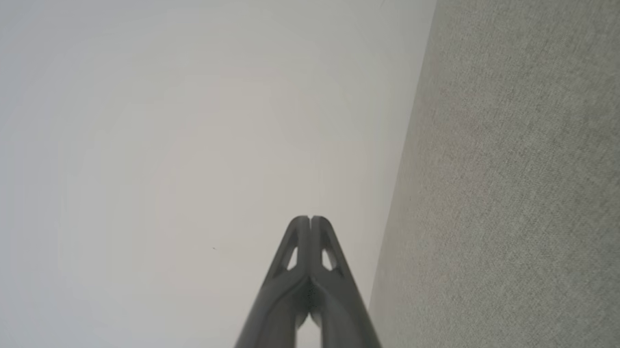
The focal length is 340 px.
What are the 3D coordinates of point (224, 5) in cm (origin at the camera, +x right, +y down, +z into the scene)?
(-12.2, -24.2, 47.4)

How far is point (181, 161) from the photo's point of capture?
0.571 m

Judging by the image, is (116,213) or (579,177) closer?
(579,177)

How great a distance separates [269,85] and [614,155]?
1.504 ft

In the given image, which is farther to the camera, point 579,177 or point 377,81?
point 377,81

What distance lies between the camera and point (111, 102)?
1.668 feet

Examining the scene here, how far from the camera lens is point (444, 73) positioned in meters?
0.278

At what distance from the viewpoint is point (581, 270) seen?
14.3cm

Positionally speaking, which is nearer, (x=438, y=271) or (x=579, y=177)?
(x=579, y=177)

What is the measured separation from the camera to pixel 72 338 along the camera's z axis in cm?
72.6

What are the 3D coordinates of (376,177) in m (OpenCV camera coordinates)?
(0.120, 0.007, 0.604)

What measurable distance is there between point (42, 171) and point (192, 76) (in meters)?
0.303

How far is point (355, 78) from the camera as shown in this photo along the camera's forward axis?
53.4 cm

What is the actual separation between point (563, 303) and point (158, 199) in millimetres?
584

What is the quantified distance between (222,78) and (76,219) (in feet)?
1.214

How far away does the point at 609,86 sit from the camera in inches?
5.05

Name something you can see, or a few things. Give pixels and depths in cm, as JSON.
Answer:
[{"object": "pale wall", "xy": [109, 128], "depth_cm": 52.5}]

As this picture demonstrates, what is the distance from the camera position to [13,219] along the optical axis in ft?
1.910
